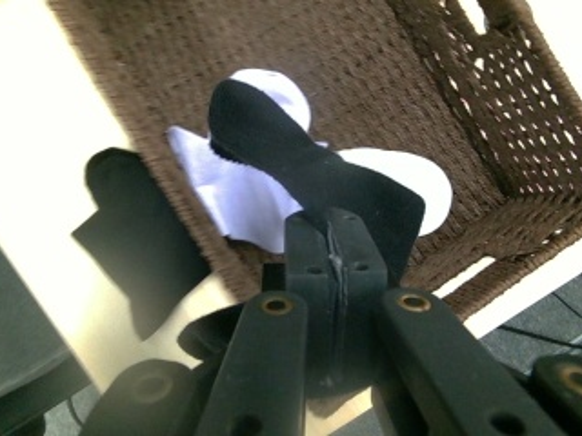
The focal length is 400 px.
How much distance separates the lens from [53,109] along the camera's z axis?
1.145 feet

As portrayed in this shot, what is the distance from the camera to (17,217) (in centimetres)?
35.2

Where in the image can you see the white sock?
[408, 178]

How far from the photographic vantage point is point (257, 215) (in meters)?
0.33

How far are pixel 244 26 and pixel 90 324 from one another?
0.31 m

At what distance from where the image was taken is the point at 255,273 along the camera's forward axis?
36.4 centimetres

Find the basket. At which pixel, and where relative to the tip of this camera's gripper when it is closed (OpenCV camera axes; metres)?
[537, 117], offset (0.180, -0.085, 0.189)

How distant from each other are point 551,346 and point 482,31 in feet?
3.83

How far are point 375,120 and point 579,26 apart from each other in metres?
0.21

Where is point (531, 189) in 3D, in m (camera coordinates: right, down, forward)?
(0.215, -0.025, 0.355)

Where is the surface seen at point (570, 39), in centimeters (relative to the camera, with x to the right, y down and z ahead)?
(26.5, -17.0, 37.7)

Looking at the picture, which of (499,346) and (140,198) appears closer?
(140,198)

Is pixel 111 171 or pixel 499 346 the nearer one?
pixel 111 171

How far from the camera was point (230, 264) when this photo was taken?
272 mm

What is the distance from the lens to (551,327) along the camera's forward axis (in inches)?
45.34

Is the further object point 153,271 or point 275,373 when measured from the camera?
point 153,271

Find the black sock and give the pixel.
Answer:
(301, 164)

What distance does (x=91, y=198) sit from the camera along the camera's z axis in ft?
1.17

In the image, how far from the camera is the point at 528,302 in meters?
0.39

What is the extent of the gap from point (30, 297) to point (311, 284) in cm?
47.8
